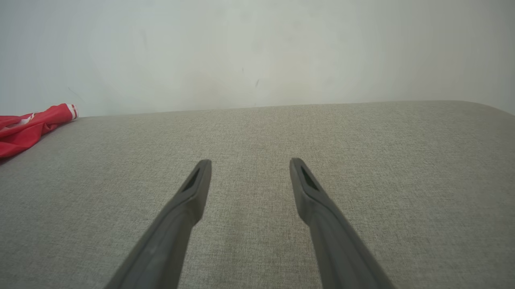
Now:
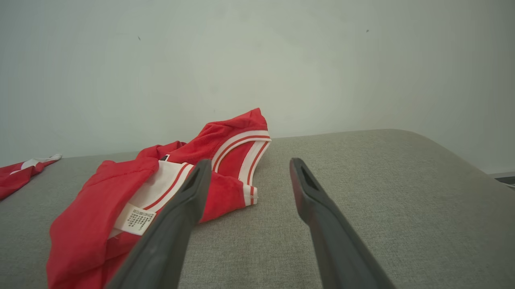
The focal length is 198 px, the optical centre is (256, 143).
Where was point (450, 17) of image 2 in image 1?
out of view
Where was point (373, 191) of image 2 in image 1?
[473, 179]
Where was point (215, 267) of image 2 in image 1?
[266, 271]
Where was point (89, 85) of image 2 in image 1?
[103, 36]
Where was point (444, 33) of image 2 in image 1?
out of view
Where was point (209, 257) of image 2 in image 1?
[256, 255]
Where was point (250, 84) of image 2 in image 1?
[289, 37]
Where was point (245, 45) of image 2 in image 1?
out of view
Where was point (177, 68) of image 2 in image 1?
[202, 14]
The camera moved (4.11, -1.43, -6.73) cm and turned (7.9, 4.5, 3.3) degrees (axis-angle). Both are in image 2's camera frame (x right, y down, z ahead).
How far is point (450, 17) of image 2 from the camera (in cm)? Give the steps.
In image 1: out of view, so can't triangulate
Depth ≈ 42.9 cm
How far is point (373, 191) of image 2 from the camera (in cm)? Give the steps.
In image 1: (473, 179)
Lens distortion: too large to triangulate
Depth ≈ 25.2 cm
